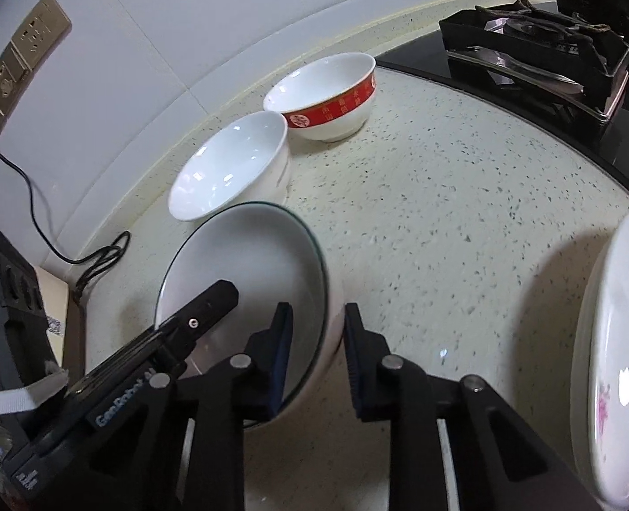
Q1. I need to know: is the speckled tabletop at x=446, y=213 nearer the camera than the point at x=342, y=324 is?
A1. No

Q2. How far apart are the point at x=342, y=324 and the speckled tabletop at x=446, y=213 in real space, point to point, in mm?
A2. ~99 millimeters

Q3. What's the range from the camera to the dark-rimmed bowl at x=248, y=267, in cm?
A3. ~14.8 centimeters

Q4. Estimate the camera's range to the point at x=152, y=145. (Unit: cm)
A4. ~31.8 centimeters

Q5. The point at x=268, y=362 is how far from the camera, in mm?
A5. ~81 millimeters

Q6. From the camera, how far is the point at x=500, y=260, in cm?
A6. ~12.2 centimeters

